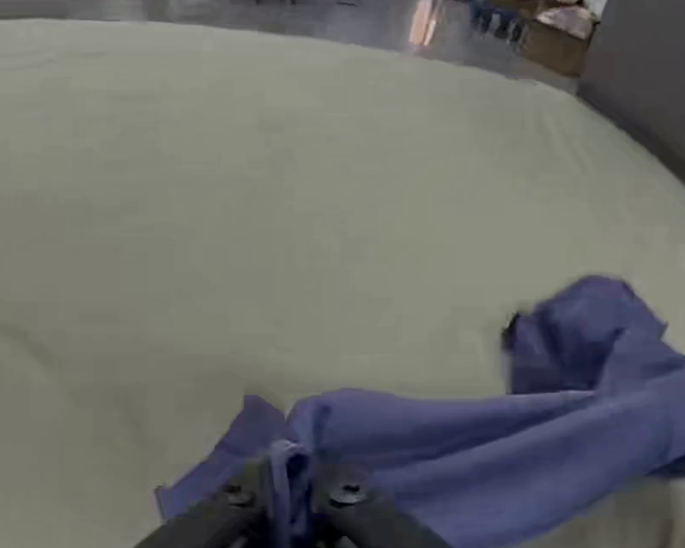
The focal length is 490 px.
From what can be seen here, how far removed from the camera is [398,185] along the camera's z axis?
61.5 centimetres

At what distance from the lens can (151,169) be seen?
20.47 inches

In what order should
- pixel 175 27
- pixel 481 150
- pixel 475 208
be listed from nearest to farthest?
pixel 475 208 < pixel 481 150 < pixel 175 27

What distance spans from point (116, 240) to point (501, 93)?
0.983 metres

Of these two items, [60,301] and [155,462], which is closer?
[155,462]

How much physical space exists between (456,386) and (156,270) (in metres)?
0.271

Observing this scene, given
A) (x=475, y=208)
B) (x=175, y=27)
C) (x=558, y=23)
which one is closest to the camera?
(x=475, y=208)

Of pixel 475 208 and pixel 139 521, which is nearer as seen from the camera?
pixel 139 521

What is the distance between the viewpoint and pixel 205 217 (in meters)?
0.476

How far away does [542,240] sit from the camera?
1.955ft

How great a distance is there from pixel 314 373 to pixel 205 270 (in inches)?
5.40

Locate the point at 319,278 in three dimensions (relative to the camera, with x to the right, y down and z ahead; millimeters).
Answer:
(-21, 4, 446)

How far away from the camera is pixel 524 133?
0.901 meters

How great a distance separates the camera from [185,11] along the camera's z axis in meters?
3.071

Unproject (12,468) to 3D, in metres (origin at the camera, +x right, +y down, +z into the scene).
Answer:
(-0.201, 0.126, 0.243)

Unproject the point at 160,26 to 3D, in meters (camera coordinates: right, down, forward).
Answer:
(-0.415, -0.577, 0.984)

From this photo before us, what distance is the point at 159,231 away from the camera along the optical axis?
1.452 feet

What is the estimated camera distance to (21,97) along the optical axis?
594 mm

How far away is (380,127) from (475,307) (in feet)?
1.290

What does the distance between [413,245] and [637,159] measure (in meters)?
0.799

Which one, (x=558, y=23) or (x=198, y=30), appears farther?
(x=558, y=23)

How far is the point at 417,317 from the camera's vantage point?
43.8 centimetres

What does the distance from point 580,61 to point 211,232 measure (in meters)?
4.694
